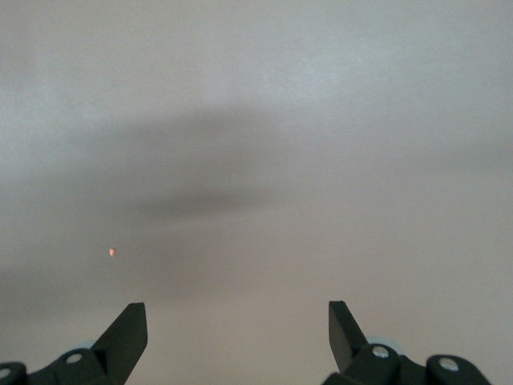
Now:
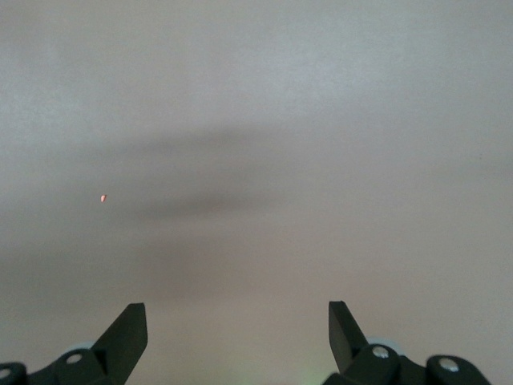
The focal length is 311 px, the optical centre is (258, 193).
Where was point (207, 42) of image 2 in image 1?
[225, 80]
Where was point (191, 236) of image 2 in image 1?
[211, 291]
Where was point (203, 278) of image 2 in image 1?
[226, 334]
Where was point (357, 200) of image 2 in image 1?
[397, 248]
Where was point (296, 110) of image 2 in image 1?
[329, 153]
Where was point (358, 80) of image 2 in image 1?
[400, 118]
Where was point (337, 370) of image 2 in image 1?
on the gripper
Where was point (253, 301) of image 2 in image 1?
[281, 357]
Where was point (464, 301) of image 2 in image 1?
out of view
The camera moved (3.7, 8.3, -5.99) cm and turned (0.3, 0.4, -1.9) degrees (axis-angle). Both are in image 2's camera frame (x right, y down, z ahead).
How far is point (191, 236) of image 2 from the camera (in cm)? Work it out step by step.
In image 1: (211, 291)
Lens distortion: small
Corrected for the turn = (211, 291) rotated by (-0.3, -0.4, 1.9) degrees = (205, 291)
Parallax in y = 291 - 236 = 55 px
Pixels from centre = 291 - 193 = 98 px
Depth = (focal length * move down - pixels from centre * move ahead) / parallax = (311 * 8.3 - 98 * (-5.99)) / 55 = (2581.3 - (-587.02)) / 55 = 3168.32 / 55 = 57.6 cm
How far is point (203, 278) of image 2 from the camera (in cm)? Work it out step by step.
In image 1: (226, 334)
Lens distortion: small
Corrected for the turn = (226, 334) rotated by (-0.3, -0.4, 1.9) degrees = (219, 335)
Parallax in y = 335 - 278 = 57 px
Pixels from centre = 335 - 193 = 142 px
Depth = (focal length * move down - pixels from centre * move ahead) / parallax = (311 * 8.3 - 142 * (-5.99)) / 57 = (2581.3 - (-850.58)) / 57 = 3431.88 / 57 = 60.2 cm
